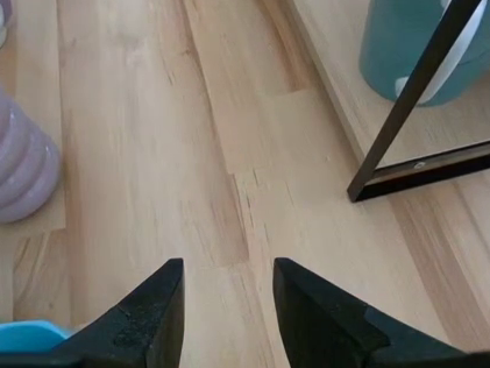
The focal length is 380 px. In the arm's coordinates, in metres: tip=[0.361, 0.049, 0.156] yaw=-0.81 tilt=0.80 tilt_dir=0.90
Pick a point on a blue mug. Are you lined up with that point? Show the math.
Blue mug: at (405, 16)
Spot straight below the gripper: (250, 336)
Offset right in the picture ≈ 0.099 m
Offset up in the picture ≈ 0.157 m
Picture right, in the arm's axes = (cos(yaw), sin(yaw)) = (cos(-0.81), sin(-0.81)) = (0.689, -0.724)
Picture up, in the arm's axes = (-sin(yaw), cos(yaw)) = (0.724, 0.689)
Move = offset right * picture right + offset up * picture up = 0.099 * (0.689, -0.724) + 0.157 * (0.724, 0.689) = (0.182, 0.036) m
Target = tip + move = (0.361, 0.049) + (0.182, 0.036) = (0.543, 0.085) m
Distance to move = sqrt(0.182^2 + 0.036^2) = 0.186 m
Lined up (within 0.02 m)? 0.186 >= 0.02, so no
